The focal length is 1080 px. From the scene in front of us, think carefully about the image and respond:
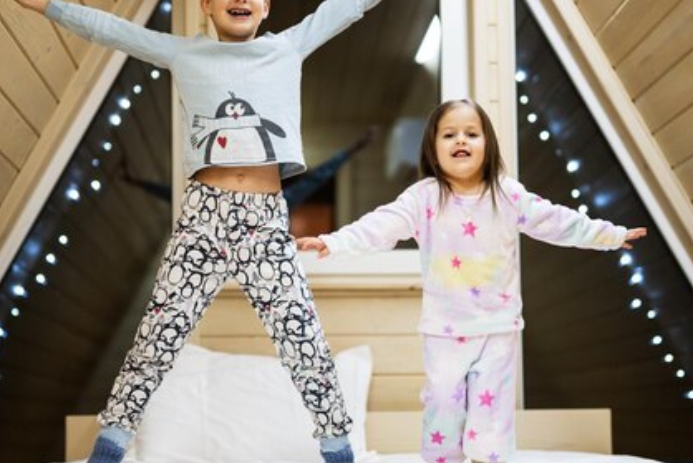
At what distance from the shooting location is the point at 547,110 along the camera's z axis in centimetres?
288

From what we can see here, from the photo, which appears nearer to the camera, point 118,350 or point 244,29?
point 244,29

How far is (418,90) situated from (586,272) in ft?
2.14

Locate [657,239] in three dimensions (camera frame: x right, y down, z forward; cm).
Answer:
(81, 2, 282)

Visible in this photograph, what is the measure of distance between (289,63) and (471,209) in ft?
1.50

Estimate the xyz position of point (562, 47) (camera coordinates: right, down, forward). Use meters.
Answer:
(0.58, -0.49, 2.87)

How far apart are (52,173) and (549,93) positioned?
132cm

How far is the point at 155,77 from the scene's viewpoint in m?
2.85

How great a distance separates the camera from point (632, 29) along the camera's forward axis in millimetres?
2553

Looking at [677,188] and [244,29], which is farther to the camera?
[677,188]

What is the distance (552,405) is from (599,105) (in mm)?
795

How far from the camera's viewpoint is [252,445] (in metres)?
2.24

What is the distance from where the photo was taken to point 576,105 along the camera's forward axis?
9.42 ft

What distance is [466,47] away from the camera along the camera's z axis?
285cm

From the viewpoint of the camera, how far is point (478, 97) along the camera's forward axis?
2777 mm

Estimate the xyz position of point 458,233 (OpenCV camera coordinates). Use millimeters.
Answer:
(209, 3, 2016)

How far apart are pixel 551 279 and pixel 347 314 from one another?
1.82ft

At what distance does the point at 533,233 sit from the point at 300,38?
1.96ft

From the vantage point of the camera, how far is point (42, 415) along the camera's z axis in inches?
106

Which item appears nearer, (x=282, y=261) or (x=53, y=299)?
(x=282, y=261)

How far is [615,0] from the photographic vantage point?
2.56 meters
